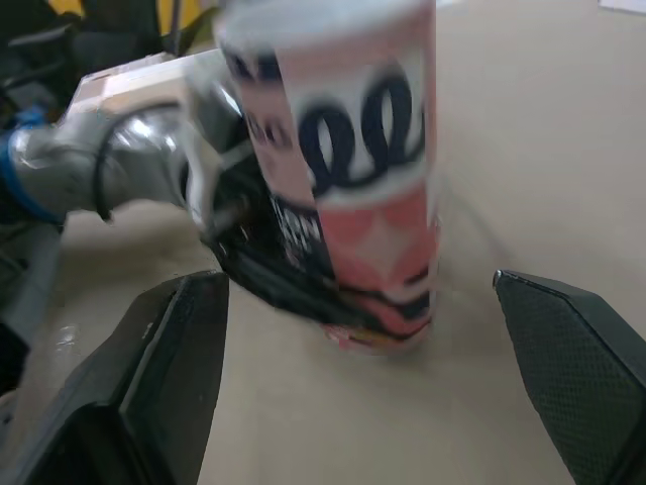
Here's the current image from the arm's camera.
Is it the point at (302,74) or the point at (398,300) that's closer to the camera? Use a full sentence. -> Comparing the point at (302,74) and the point at (398,300), the smaller distance from the camera belongs to the point at (302,74).
Taking depth into account, what's the distance between the point at (378,195) and the point at (415,357)? Use a full sentence. -> distance from the point at (378,195) to the point at (415,357) is roughly 4 inches
Work out how far the point at (398,300) is from the point at (367,23). Use a full sentence. -> The estimated distance from the point at (367,23) to the point at (398,300) is 4 inches.
Tell me which of the point at (415,357) and the point at (378,195) sits nearer to the lens. Use a full sentence. -> Of the point at (415,357) and the point at (378,195), the lower depth value goes to the point at (378,195).
What's the range from the camera to the point at (367,23)? Use a full sentence. -> The point at (367,23) has a depth from the camera of 4 inches.
What's the depth of the point at (428,36) in this frame? Tell me briefly. -> The depth of the point at (428,36) is 4 inches.
does the camera sit more than 1.5 inches from the point at (206,433) -> yes
